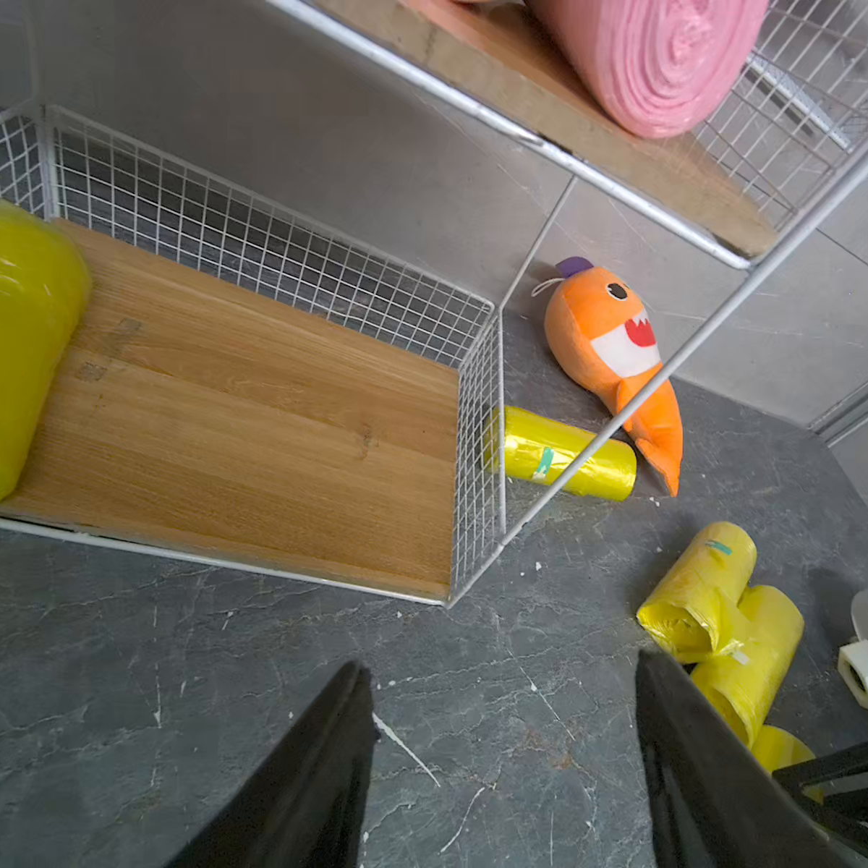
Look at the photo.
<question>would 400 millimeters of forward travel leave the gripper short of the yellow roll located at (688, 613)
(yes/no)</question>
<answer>no</answer>
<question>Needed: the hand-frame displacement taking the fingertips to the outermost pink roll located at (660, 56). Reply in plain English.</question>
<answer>The fingertips need to go 40 millimeters to the right, 109 millimeters up and 92 millimeters forward.</answer>
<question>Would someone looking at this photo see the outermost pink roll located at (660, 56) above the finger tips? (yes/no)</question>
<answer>Yes.</answer>
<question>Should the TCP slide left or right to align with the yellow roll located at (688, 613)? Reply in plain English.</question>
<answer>Right, I think.</answer>
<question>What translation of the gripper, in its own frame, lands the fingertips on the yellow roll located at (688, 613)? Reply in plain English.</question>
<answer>The hand-frame displacement from the fingertips to the yellow roll located at (688, 613) is 128 millimeters to the right, 181 millimeters down and 182 millimeters forward.</answer>
